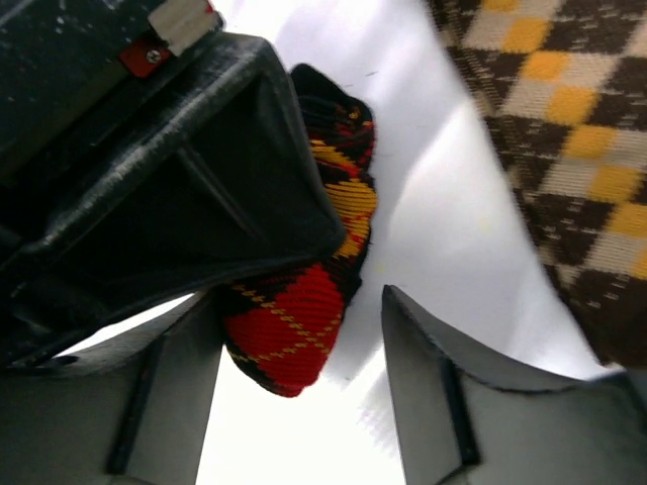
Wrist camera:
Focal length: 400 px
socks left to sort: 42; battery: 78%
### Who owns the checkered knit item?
I can't tell from the photo who owns it.

### How far are the fingers' ends from the rolled red sock at (344, 192)?
40mm

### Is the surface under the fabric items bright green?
No, the surface is white.

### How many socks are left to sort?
42 socks

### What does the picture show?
A close view of a black and grey gripper over a red, black and yellow knit item, with a brown, beige and yellow checkered knit item on the right, on a white surface.

